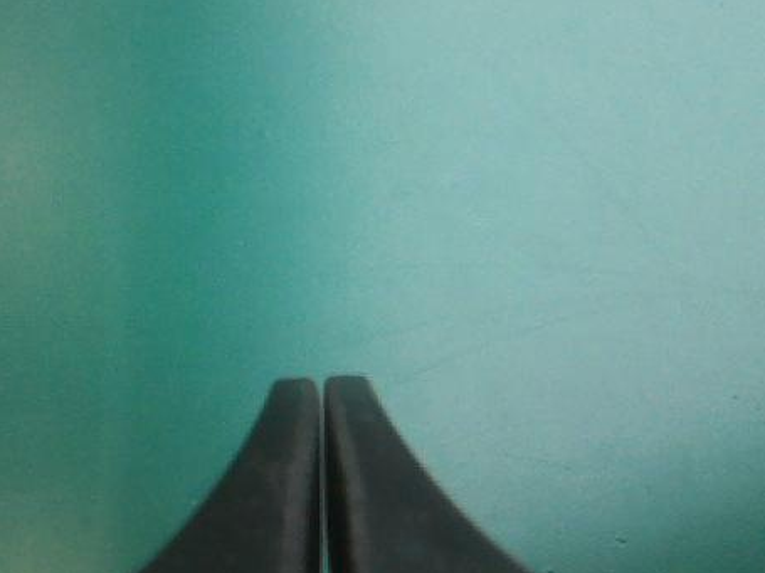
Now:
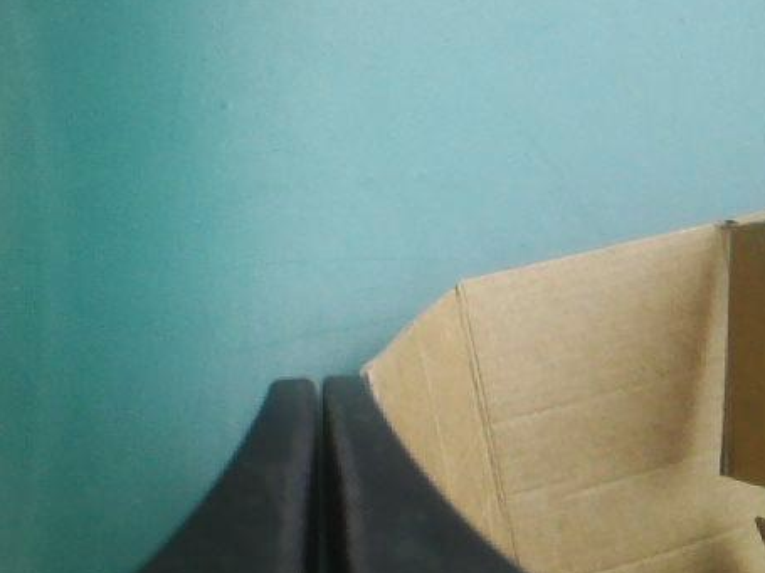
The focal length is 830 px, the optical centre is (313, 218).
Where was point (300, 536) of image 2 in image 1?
on the gripper
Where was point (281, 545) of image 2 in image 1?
on the gripper
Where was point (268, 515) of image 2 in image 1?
on the gripper
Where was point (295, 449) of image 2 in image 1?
on the gripper
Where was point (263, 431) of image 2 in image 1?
on the gripper
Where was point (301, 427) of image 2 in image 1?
on the gripper
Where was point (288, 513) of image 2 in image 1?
on the gripper
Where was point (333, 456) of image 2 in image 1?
on the gripper
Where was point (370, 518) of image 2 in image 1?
on the gripper
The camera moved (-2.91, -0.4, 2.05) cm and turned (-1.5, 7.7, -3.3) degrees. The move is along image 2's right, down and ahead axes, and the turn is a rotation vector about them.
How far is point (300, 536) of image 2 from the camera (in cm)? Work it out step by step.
Same point in image 1: it moves with the camera, so can't triangulate
Depth ≈ 7.9 cm
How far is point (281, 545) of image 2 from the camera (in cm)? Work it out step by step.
Same point in image 1: it moves with the camera, so can't triangulate
Depth ≈ 7.6 cm
